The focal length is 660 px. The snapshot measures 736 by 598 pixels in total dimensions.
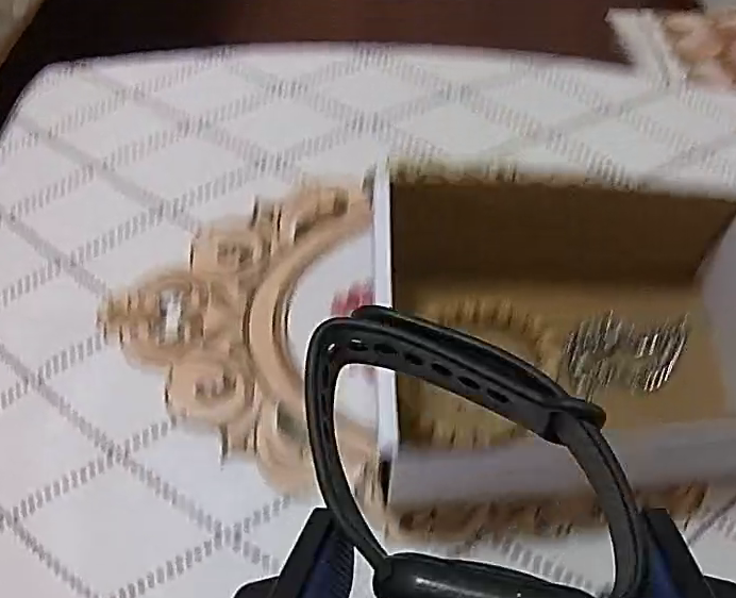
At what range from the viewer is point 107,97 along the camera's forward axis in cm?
39.9

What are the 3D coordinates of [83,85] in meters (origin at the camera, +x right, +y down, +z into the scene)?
(-0.202, -0.148, 0.408)

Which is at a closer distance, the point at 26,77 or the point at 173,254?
the point at 173,254

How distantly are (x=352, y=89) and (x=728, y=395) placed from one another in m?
0.284

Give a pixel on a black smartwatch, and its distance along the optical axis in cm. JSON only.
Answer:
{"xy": [473, 470], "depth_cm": 21.7}

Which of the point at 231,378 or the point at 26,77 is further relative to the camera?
the point at 26,77

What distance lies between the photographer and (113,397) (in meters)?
0.285

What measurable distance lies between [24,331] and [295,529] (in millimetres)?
173

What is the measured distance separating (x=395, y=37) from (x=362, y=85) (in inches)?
33.53

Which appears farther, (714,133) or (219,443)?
(714,133)

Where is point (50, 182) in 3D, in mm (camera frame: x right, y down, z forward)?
(-194, -72, 358)

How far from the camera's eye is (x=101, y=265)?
325 millimetres

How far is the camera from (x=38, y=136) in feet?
1.246

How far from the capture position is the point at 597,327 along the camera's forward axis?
0.304 meters

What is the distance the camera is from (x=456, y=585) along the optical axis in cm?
9.6

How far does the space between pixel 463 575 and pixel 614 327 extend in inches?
9.22

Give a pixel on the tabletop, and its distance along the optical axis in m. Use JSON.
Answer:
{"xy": [80, 481], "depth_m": 0.262}

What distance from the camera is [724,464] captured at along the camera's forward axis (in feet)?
0.787

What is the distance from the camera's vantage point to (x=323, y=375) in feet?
0.429
